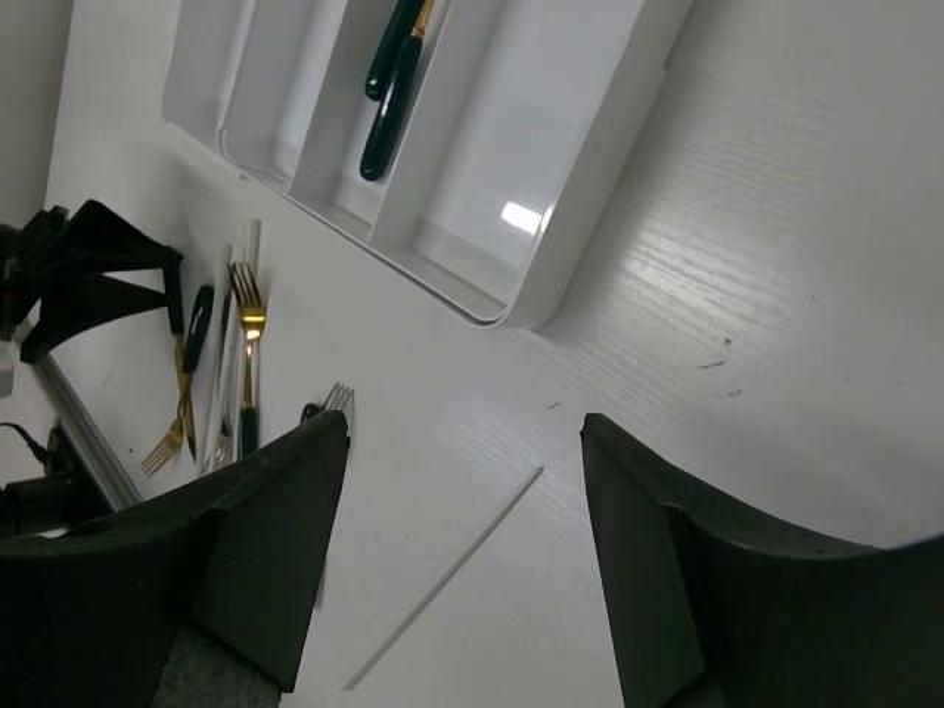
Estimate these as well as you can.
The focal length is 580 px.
(1) How much do the fingers need to go left or right to get in line with the gold fork near x=247, y=294? I need it in centimeters.
Solution: 17.8cm left
(2) Say the depth of the gold fork near x=247, y=294. I need it in centimeters.
Solution: 44.1cm
(3) How much left-right adjustment before the fingers are lined up with the white tray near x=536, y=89? I need it in centimeters.
Solution: 3.0cm right
(4) If the hand keeps moving straight where it points, how far until the fingertips are level with the white tray? I need it in centimeters.
Solution: 20.3cm
